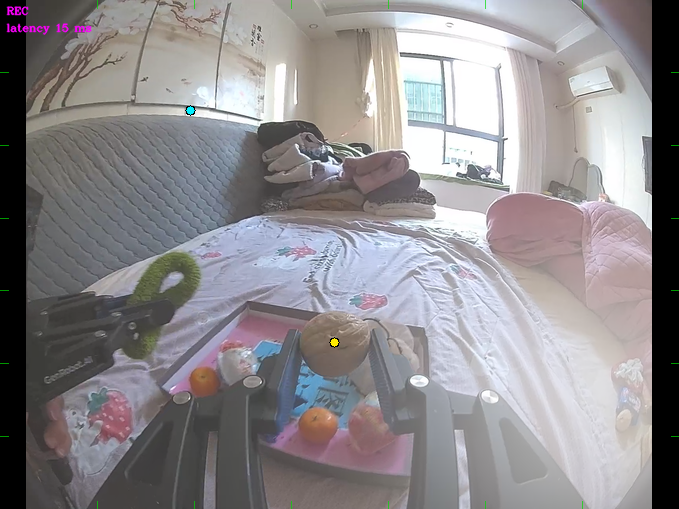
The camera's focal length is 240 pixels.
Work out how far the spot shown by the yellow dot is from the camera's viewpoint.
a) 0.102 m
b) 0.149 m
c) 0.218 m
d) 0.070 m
a
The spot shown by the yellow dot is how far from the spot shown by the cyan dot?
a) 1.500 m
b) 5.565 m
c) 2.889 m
a
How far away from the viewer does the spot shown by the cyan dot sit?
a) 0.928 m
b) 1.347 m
a
